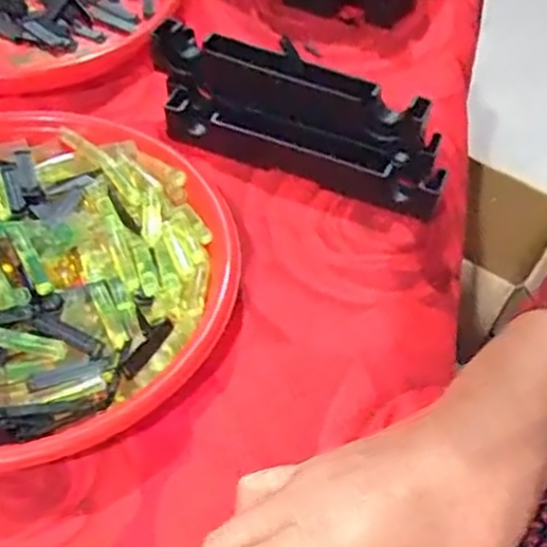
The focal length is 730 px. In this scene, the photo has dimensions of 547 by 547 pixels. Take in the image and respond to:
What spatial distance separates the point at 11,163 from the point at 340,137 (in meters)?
0.213

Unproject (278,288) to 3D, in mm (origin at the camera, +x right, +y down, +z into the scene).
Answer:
(3, 9, 446)

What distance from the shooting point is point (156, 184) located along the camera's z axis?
464mm

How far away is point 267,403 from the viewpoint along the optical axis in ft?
1.292

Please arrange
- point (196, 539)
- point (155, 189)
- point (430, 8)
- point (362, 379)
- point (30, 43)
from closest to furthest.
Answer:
point (196, 539) < point (362, 379) < point (155, 189) < point (30, 43) < point (430, 8)

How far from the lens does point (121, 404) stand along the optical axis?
36.7 centimetres

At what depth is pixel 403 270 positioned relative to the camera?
471mm

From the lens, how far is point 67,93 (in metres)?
0.557

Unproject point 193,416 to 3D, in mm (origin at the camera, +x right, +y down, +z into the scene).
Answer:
(-43, 76, 387)

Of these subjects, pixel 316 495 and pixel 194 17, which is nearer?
pixel 316 495

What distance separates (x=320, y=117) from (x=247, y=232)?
0.090 metres

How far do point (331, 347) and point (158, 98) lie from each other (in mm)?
239

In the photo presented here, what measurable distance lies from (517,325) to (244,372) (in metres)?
0.152

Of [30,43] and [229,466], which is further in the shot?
[30,43]

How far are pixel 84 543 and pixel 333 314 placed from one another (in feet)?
0.618

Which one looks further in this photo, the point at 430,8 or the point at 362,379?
the point at 430,8

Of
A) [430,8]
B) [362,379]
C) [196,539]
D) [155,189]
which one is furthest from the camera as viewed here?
[430,8]

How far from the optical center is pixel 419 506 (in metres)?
0.241

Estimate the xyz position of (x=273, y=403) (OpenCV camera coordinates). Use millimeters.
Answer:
(0, 71, 394)

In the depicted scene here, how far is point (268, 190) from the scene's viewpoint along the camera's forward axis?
1.646 feet

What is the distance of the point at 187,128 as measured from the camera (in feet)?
1.697

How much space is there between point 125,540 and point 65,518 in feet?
0.102

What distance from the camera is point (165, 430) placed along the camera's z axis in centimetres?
38.2
